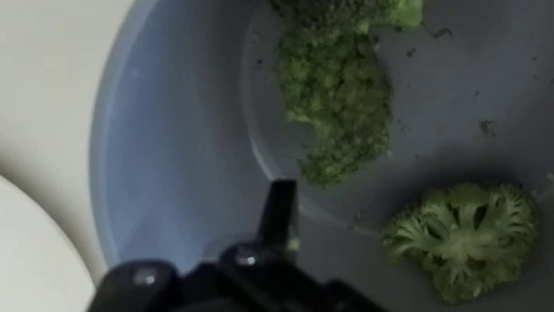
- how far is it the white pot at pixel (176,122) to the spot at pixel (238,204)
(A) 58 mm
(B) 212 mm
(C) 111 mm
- (A) 58 mm
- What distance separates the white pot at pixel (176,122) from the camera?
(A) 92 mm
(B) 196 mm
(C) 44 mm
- (B) 196 mm
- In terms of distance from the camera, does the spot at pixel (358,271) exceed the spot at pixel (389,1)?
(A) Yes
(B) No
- (A) Yes
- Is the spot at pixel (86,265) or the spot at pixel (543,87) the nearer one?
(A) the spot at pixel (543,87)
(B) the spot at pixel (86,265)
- (A) the spot at pixel (543,87)
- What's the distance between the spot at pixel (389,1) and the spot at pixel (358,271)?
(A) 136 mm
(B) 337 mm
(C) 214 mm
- (A) 136 mm
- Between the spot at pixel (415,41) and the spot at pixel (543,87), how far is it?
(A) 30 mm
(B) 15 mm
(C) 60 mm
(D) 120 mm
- (C) 60 mm
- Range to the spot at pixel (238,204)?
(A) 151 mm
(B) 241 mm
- (B) 241 mm
